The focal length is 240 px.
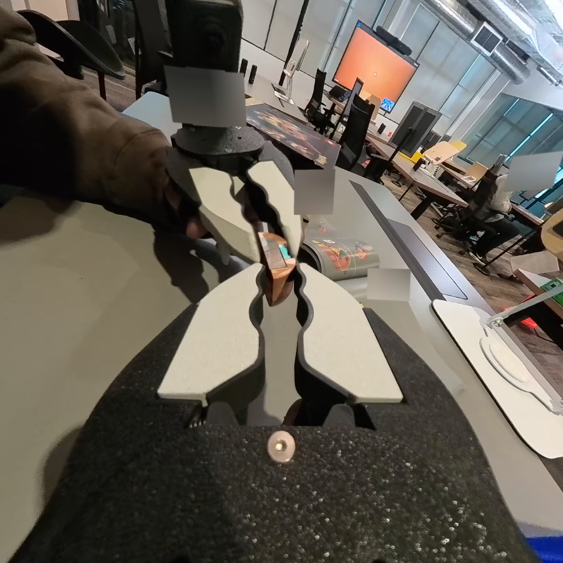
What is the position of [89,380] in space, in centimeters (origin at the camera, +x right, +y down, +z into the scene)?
(-12.8, 6.6, 15.7)

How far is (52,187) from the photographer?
0.834 ft

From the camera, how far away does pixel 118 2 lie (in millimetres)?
2805

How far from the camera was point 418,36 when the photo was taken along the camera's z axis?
487.6 cm

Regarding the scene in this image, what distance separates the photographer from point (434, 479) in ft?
0.151

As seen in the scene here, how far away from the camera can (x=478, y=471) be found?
5.1 centimetres

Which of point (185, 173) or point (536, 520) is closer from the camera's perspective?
point (185, 173)

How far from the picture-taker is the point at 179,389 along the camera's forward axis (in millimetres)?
64

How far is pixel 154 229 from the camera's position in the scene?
275mm

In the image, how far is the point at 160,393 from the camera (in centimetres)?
6.3

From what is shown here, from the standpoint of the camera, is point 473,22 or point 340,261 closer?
point 340,261

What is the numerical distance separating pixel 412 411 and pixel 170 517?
0.057 m

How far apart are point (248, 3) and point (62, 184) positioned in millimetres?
6415

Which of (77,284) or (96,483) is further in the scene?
(77,284)

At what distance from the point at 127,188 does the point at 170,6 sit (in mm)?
173

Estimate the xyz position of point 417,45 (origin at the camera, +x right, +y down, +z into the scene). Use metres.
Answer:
(2.856, -4.963, 4.975)

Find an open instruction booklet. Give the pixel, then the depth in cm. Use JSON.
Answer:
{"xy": [341, 256], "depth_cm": 32.9}

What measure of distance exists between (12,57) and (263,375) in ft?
1.204
